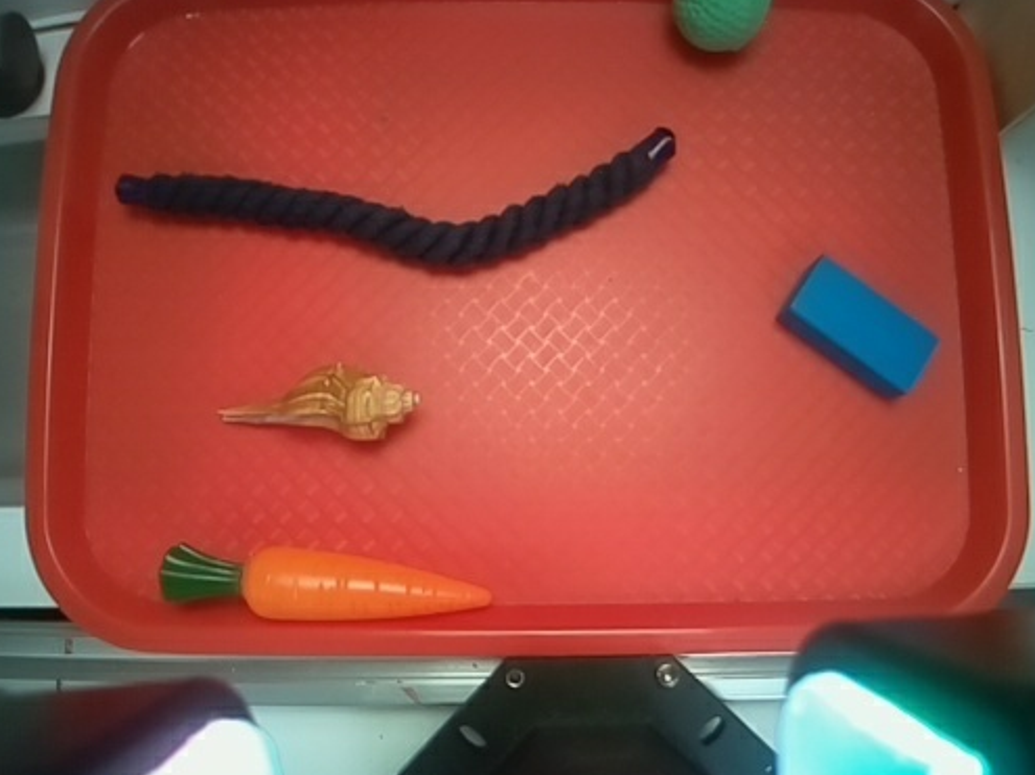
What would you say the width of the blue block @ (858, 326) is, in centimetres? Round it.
3 centimetres
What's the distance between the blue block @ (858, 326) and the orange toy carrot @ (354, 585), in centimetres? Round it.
23 centimetres
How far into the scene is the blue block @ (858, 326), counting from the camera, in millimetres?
280 millimetres
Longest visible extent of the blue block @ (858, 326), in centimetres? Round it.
6 centimetres
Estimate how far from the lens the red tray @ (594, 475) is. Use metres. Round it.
0.29 metres
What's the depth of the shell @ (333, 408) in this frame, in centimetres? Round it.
26 centimetres
